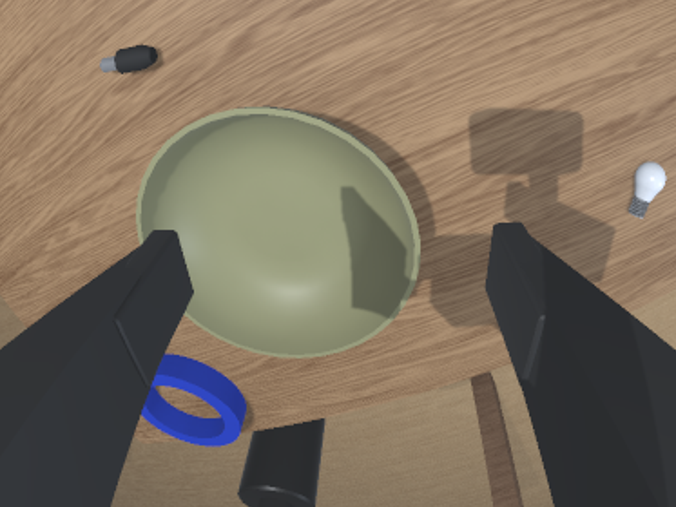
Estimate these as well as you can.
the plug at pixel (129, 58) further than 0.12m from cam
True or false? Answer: True
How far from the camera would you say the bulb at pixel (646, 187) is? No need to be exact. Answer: 0.21m
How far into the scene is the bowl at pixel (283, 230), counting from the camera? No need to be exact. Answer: 0.26m
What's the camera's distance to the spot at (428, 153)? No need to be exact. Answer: 0.23m
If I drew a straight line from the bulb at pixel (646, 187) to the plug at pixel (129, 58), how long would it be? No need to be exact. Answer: 0.30m
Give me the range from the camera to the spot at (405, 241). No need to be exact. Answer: 0.23m
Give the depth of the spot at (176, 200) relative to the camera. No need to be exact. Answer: 0.24m
